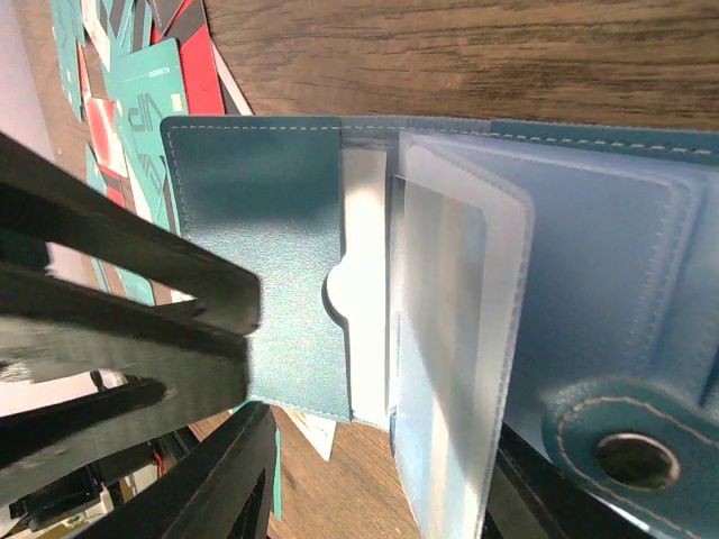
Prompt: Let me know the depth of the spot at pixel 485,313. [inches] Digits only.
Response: 2.7

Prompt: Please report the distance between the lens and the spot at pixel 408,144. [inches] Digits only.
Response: 4.1

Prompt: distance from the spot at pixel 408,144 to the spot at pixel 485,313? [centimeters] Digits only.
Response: 5.3

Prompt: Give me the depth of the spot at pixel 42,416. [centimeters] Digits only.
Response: 8.7

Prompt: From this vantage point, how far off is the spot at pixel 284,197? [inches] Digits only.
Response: 5.0

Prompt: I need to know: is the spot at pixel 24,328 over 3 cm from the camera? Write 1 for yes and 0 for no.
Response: 1

